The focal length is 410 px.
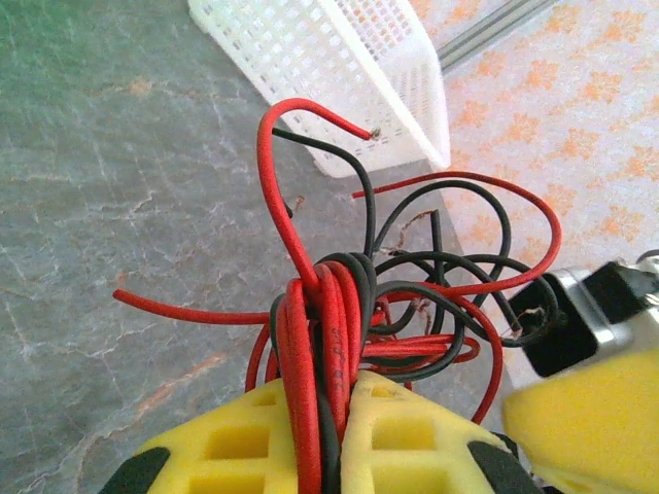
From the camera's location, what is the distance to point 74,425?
0.15 m

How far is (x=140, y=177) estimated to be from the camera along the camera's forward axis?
0.717 ft

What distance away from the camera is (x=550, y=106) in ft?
2.23

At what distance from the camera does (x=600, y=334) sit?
0.17m

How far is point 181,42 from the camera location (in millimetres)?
293

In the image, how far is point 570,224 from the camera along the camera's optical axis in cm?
64.1

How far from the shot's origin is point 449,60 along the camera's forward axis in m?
0.77

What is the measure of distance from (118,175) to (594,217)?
670 millimetres

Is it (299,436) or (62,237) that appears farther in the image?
(62,237)

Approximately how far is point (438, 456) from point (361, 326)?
0.104ft

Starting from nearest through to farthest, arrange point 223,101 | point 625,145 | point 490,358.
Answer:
point 223,101
point 490,358
point 625,145

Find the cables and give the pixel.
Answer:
(345,309)

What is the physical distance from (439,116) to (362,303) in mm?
360

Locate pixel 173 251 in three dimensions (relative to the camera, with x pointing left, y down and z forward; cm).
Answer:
(8.1, 0.2, 21.7)

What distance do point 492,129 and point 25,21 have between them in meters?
0.71

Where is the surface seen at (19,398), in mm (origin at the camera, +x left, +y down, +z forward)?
(107, 53, 141)

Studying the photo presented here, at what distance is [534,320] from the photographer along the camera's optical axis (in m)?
0.20

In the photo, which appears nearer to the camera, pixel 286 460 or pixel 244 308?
pixel 286 460
